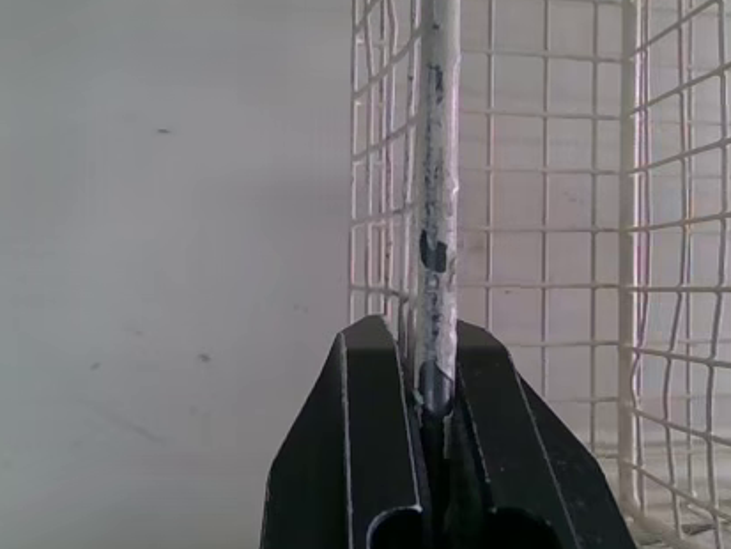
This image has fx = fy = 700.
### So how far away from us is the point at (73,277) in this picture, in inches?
6.8in

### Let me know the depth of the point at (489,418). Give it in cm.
6.8cm

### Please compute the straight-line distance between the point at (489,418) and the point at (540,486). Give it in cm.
0.8cm

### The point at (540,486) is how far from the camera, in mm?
63mm

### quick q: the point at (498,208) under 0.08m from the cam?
no

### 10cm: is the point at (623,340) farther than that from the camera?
yes

